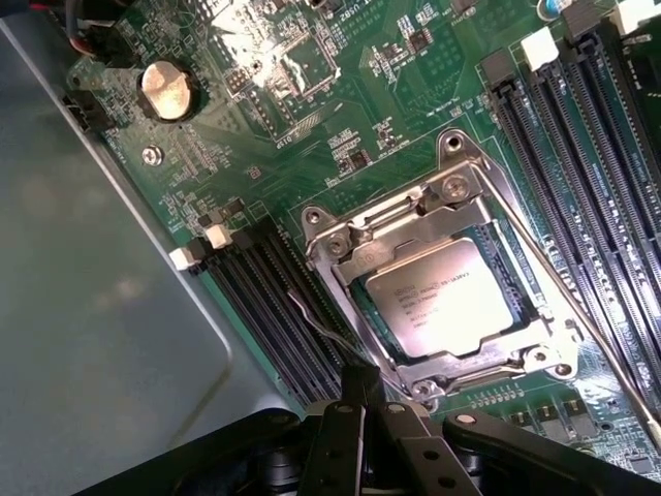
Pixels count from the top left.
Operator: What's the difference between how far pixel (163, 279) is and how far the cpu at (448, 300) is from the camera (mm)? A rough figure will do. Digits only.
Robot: 22
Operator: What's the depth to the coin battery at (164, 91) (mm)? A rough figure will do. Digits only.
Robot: 147
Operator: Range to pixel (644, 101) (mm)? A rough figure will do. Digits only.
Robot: 107
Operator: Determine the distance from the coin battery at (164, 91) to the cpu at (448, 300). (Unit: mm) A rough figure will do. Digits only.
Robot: 128
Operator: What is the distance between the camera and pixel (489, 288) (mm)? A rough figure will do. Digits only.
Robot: 141
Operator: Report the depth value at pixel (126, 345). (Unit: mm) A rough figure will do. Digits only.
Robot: 142
